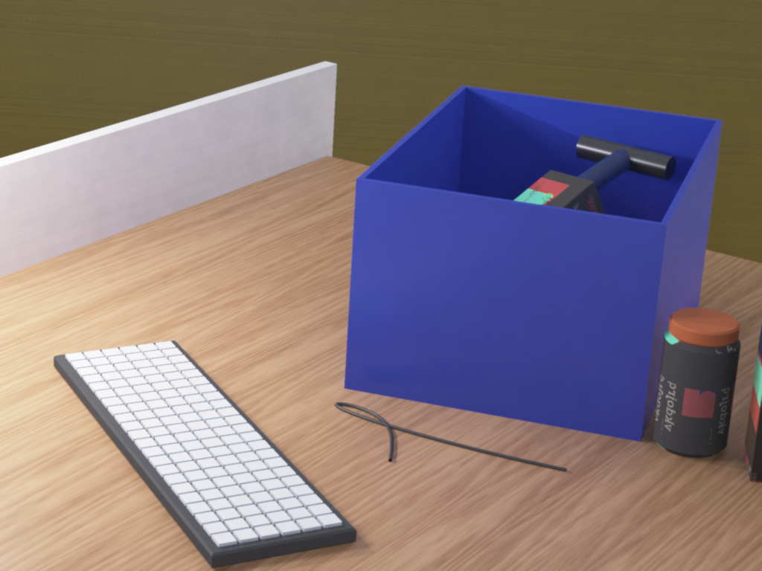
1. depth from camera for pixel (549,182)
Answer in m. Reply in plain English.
Roughly 1.93 m.
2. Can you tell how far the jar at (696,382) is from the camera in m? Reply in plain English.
It's about 1.73 m away.
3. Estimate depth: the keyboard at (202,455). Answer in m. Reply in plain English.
The keyboard at (202,455) sits about 1.66 m away.
